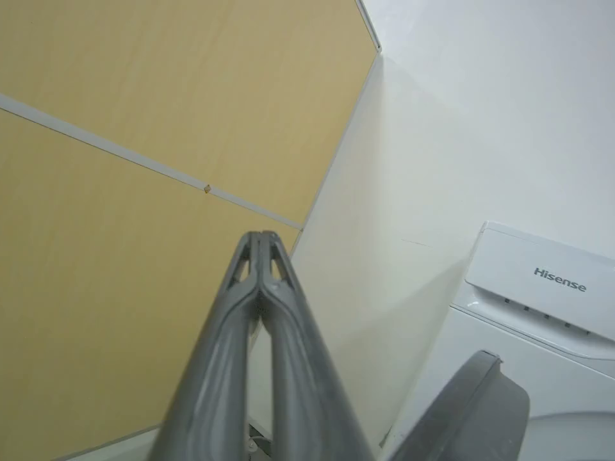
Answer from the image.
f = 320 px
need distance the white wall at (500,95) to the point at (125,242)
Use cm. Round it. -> 109
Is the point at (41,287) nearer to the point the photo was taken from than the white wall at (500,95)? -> yes
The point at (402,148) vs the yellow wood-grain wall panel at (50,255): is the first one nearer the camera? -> no
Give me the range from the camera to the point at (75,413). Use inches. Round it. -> 25
